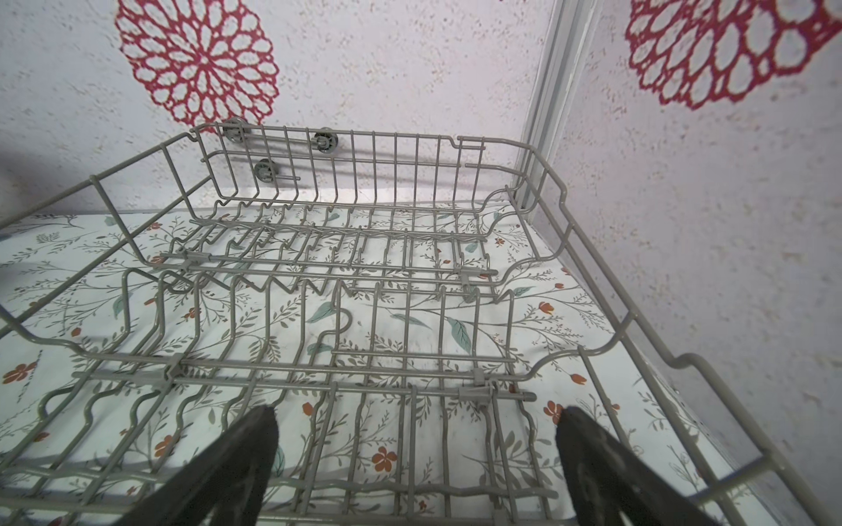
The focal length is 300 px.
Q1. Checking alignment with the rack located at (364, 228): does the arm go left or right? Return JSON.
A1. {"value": "left"}

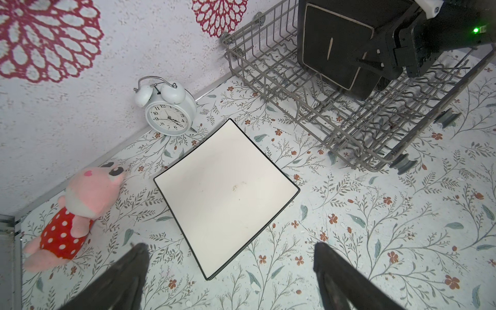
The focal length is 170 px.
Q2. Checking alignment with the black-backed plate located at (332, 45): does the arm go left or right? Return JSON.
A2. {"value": "right"}

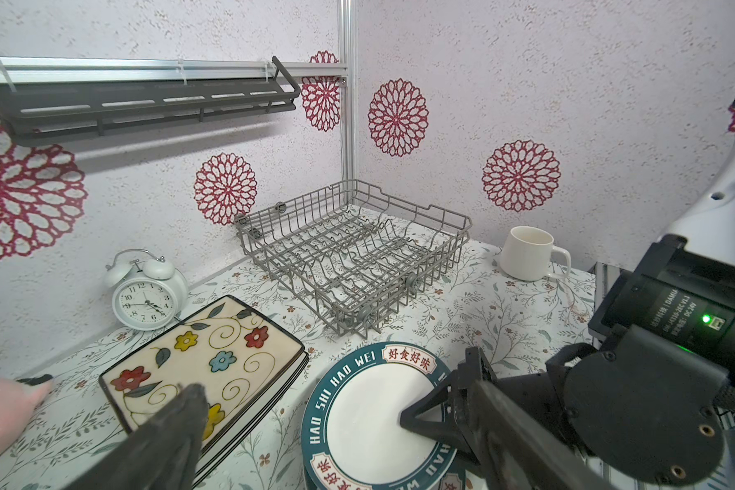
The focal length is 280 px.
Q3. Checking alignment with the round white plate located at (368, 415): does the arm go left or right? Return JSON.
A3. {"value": "right"}

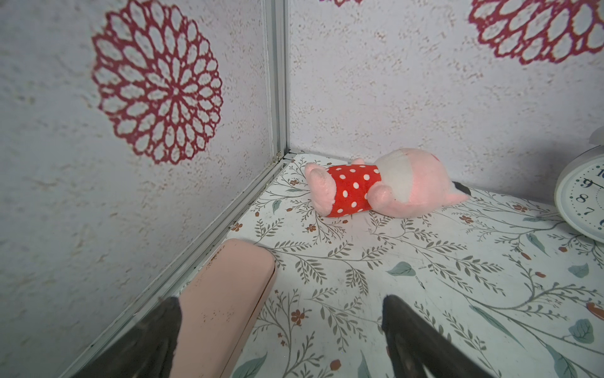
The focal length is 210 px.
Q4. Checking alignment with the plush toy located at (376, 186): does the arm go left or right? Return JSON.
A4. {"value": "right"}

